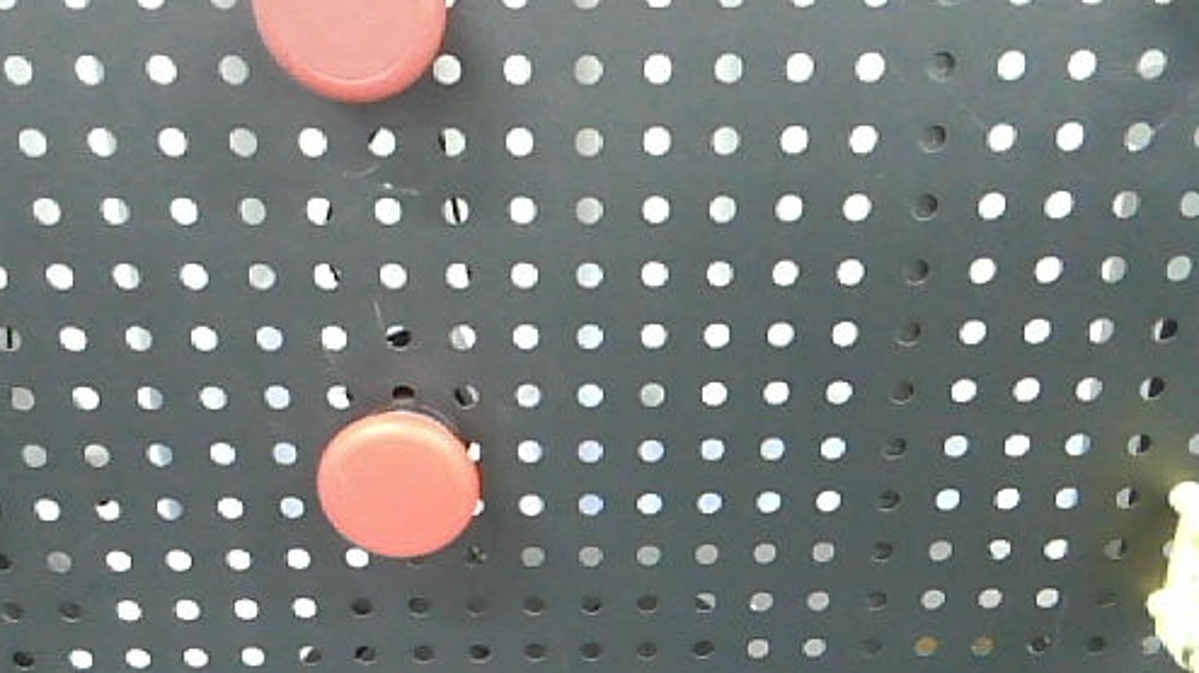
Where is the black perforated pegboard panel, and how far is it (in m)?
(832, 323), 0.294 m
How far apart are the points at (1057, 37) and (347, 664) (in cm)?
24.0
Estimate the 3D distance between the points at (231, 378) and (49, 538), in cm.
7.2
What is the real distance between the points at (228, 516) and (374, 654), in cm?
5.6
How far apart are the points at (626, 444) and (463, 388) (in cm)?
4.4
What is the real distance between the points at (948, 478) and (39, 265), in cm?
23.4
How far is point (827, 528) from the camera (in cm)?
32.0
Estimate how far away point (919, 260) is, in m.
0.288
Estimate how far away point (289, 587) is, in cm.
32.5
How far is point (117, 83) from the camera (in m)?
0.269
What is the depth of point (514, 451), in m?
0.309
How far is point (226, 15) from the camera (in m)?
0.263
